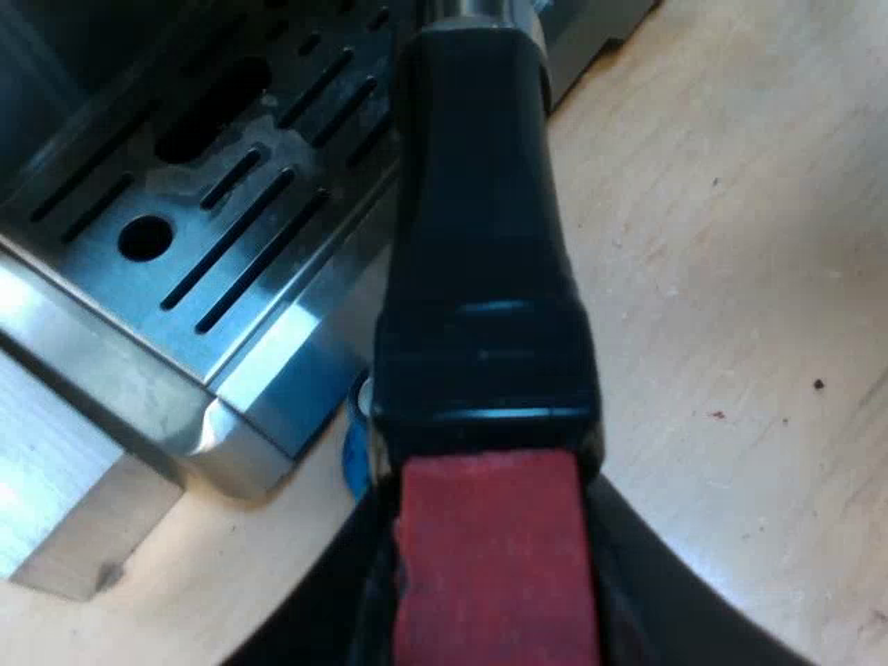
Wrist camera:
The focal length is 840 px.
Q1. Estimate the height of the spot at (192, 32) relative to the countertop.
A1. approximately 0.057 meters

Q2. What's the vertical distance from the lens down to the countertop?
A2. approximately 0.297 meters

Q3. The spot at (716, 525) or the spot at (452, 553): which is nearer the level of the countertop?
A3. the spot at (716, 525)

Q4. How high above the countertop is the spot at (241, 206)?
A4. approximately 0.057 meters

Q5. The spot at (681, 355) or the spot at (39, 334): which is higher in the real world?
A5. the spot at (39, 334)

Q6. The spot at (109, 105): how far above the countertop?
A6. approximately 0.057 meters

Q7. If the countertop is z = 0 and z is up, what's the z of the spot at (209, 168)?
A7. approximately 0.057 meters

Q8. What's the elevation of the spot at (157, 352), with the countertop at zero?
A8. approximately 0.056 meters

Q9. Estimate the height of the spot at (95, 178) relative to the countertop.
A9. approximately 0.057 meters

